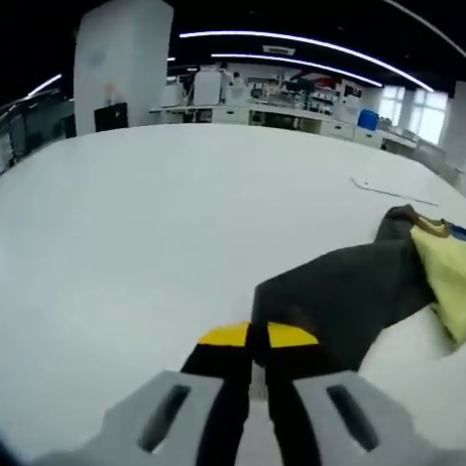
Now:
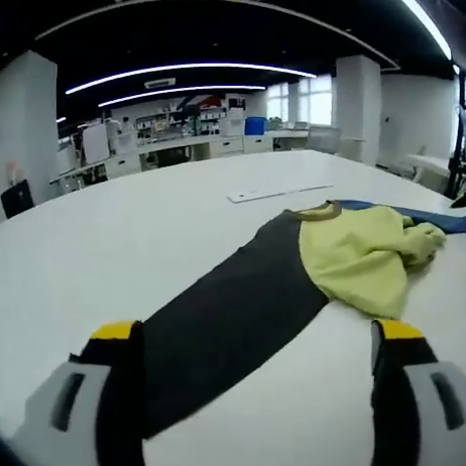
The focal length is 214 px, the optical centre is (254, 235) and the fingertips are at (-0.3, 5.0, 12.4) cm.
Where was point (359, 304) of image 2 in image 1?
[444, 317]
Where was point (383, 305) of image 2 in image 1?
[458, 325]
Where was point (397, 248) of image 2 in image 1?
out of view
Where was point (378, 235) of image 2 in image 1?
out of view
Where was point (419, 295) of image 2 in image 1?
out of view
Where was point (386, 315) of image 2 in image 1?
[456, 336]
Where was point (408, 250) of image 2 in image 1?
out of view
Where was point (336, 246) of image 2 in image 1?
[441, 263]
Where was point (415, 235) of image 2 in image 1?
out of view
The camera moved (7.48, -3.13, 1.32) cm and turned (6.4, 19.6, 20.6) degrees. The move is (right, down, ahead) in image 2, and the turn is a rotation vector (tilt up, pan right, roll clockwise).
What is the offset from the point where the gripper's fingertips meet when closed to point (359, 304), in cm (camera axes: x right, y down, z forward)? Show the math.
Same point in image 1: (444, 317)
Lens distortion: too large to triangulate
Depth ≈ 19.9 cm
Right of the camera ≈ 11.2 cm
Down from the camera ≈ 7.3 cm
Offset = (right, down, depth) - fingertips = (11.2, 7.3, 19.9) - (-0.3, 5.0, 12.4) = (11.5, 2.3, 7.5) cm
Between the fingers? no
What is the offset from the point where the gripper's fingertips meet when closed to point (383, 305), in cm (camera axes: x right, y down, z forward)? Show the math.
Same point in image 1: (458, 325)
Lens distortion: too large to triangulate
Depth ≈ 18.4 cm
Right of the camera ≈ 13.5 cm
Down from the camera ≈ 7.4 cm
Offset = (right, down, depth) - fingertips = (13.5, 7.4, 18.4) - (-0.3, 5.0, 12.4) = (13.8, 2.4, 6.0) cm
Between the fingers? no
